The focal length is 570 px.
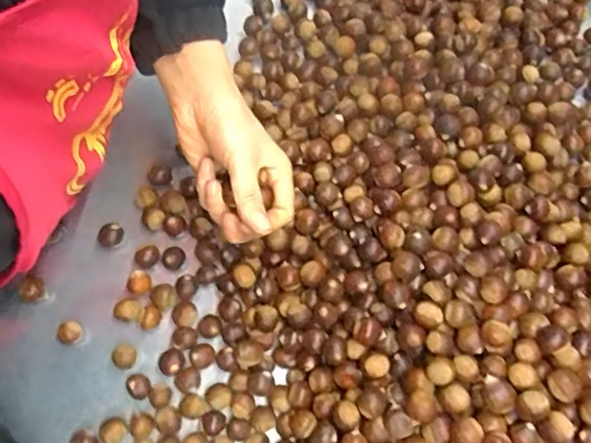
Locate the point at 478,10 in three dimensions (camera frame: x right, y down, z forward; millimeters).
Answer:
(192, -222, 601)

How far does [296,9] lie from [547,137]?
0.959 feet

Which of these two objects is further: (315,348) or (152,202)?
(152,202)

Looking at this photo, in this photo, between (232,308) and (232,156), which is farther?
(232,308)

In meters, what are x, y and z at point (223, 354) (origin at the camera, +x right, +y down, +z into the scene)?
(-0.063, 0.117, 0.505)

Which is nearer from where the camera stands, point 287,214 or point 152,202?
point 287,214

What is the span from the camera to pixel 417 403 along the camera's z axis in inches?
17.16

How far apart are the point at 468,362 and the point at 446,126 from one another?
22.1 centimetres

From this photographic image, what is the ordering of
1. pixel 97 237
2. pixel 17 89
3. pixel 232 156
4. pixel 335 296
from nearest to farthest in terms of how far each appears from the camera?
pixel 17 89
pixel 232 156
pixel 335 296
pixel 97 237

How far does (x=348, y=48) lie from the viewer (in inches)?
23.07

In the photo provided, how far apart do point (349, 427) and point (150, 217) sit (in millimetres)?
261

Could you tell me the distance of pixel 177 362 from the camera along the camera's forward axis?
1.638 feet

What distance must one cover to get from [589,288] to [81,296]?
18.18 inches

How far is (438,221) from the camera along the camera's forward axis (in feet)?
1.675

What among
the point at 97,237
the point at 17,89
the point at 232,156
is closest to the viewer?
the point at 17,89

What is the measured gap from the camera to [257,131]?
1.498 feet

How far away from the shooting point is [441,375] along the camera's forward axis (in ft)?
1.446

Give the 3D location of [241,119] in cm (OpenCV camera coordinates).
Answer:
(-4.2, -8.0, 44.5)

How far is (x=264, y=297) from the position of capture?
0.518m

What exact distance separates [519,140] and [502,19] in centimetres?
14.8

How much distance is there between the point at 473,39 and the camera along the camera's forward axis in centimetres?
57.5

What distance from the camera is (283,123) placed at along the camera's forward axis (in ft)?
1.888

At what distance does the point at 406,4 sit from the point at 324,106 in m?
0.153
